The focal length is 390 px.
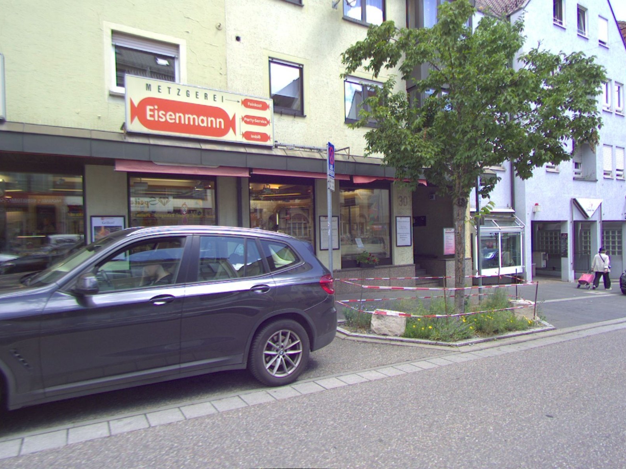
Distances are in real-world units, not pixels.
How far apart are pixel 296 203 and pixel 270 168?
7.54 metres

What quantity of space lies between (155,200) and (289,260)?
10979mm

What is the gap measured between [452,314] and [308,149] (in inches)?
186

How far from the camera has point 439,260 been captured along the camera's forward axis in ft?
42.7

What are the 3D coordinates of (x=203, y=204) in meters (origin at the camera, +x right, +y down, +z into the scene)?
(-3.75, -1.00, 12.98)

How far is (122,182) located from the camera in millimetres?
7667

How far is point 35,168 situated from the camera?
697cm

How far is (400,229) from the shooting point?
39.0 ft

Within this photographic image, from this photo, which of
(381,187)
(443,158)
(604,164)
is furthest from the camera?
(604,164)

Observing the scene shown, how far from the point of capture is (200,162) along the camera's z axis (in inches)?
296

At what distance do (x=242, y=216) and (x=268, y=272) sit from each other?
4.99 meters

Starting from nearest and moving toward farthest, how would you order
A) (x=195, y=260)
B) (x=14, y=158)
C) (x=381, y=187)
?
1. (x=195, y=260)
2. (x=14, y=158)
3. (x=381, y=187)

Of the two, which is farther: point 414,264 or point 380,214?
point 414,264

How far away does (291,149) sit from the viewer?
881 centimetres

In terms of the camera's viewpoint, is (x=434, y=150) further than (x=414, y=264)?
No

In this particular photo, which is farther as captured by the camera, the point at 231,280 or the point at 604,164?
the point at 604,164

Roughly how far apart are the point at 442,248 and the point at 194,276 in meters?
10.8

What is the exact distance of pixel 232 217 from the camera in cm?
896

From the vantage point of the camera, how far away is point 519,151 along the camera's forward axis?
7.67 meters

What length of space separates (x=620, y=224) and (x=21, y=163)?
81.0 feet

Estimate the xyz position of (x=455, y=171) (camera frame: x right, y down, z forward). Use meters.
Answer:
(2.84, -1.21, 7.86)

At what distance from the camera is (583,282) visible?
14.4m

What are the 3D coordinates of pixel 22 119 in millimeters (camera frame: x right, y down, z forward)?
(-5293, -2011, 6785)
